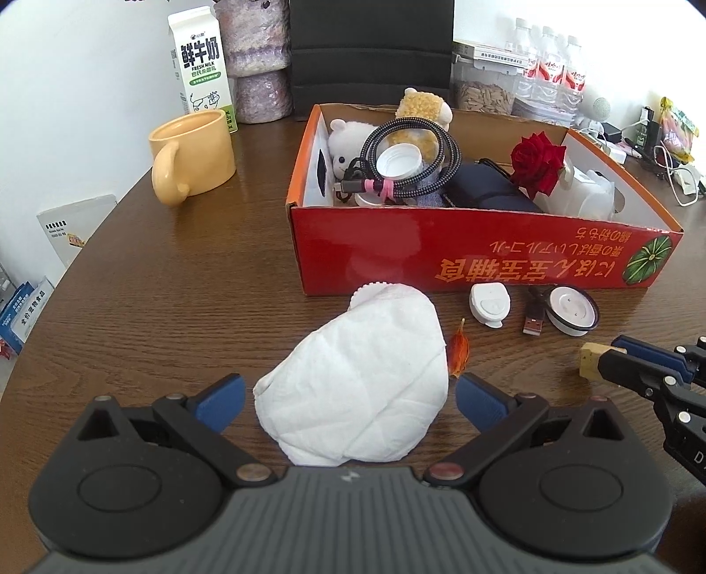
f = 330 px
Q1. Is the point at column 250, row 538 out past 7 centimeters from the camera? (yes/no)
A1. no

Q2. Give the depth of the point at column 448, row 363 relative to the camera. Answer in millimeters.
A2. 175

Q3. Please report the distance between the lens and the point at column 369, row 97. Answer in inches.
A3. 18.4

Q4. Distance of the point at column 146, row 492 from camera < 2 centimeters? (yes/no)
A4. no

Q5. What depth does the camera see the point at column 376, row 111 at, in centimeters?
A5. 32.6

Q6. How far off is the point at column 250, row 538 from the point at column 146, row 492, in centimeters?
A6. 2.4

